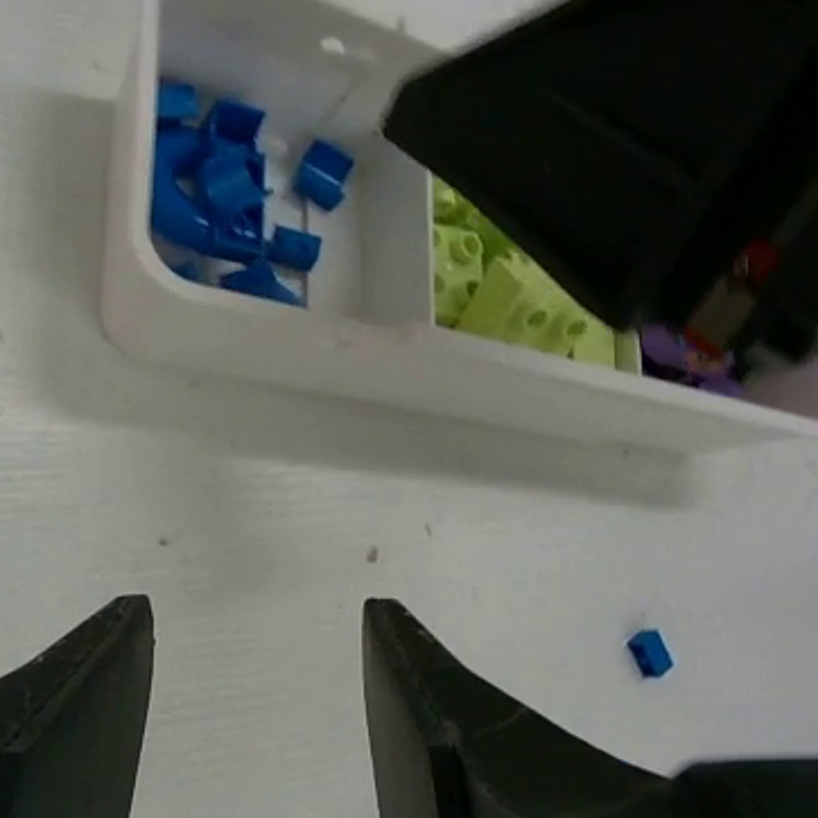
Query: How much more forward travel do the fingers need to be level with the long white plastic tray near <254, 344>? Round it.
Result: 0.10 meters
